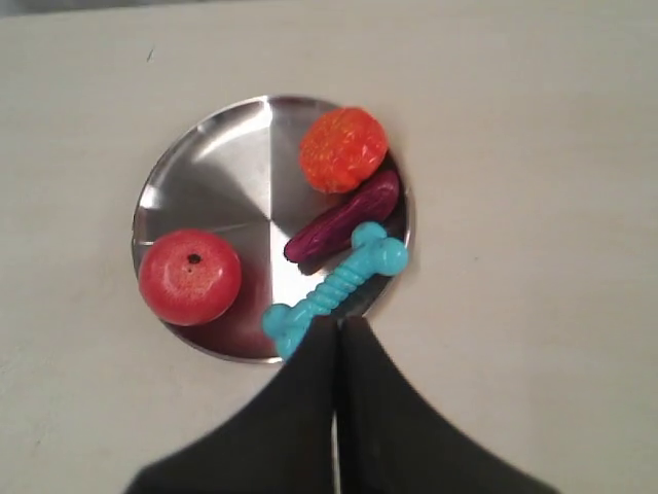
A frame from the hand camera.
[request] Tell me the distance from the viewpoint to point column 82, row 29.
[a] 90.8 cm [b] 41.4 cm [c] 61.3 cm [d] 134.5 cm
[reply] c
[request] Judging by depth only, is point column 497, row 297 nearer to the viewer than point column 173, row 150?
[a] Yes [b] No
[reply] a
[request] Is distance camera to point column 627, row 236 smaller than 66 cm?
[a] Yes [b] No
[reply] a
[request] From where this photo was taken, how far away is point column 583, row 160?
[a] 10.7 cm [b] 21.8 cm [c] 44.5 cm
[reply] c
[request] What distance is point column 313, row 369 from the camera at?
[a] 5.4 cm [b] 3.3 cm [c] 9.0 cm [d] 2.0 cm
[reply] c
